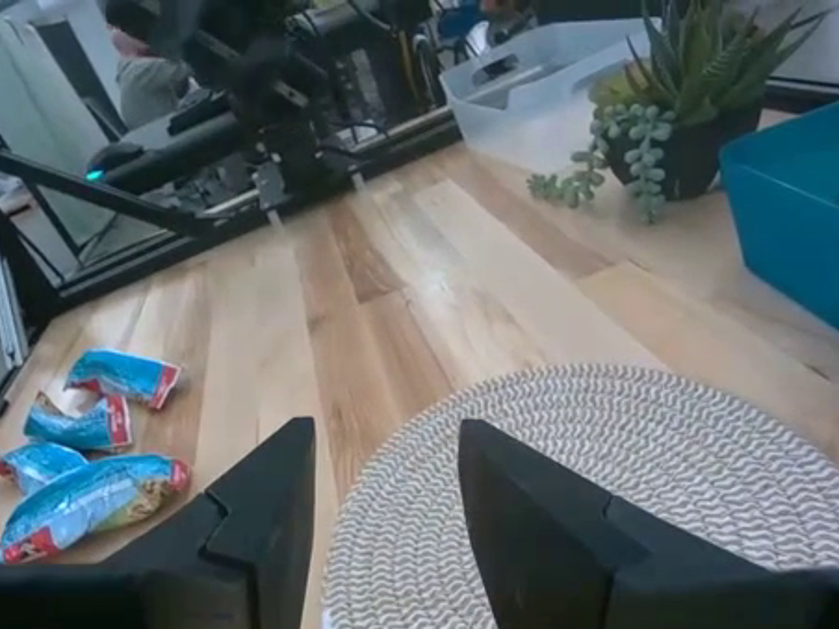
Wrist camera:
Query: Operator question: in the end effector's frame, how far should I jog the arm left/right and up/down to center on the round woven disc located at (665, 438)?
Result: right 0.127 meters / down 0.070 meters
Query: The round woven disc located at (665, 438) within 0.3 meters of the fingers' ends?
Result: yep
